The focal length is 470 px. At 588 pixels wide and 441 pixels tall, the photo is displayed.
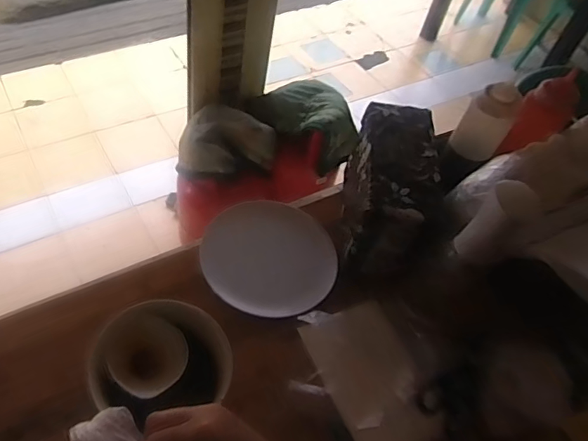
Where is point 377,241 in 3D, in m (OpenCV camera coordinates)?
(0.117, 0.031, 0.704)

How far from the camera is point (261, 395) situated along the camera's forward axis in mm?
651

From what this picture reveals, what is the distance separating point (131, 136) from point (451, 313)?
1.692 meters

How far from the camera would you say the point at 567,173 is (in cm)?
76.0

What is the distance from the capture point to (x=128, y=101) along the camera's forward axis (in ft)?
7.056

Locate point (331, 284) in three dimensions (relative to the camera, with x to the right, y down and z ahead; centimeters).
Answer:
(5.5, 9.9, 75.2)

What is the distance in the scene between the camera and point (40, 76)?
2.190 meters

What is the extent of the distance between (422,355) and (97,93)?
6.579ft

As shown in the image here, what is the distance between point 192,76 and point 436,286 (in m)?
0.943

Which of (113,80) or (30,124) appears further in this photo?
(113,80)

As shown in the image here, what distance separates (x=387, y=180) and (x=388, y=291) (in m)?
0.177

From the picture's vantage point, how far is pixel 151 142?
2021 mm

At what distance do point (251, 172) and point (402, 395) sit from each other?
2.988 ft

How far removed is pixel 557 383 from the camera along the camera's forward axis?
683mm

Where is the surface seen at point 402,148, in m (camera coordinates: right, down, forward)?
(0.159, -0.107, 0.748)

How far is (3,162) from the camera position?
6.058 ft

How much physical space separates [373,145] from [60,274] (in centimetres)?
132.6

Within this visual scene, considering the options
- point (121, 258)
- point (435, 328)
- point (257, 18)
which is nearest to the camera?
point (435, 328)

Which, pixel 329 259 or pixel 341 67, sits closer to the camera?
pixel 329 259

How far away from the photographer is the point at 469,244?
0.617 metres

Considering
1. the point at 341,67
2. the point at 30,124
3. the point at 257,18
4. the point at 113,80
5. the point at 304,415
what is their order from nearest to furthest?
the point at 304,415 → the point at 257,18 → the point at 30,124 → the point at 113,80 → the point at 341,67

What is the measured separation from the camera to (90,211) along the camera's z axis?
5.884ft

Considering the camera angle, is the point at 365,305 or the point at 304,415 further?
the point at 365,305
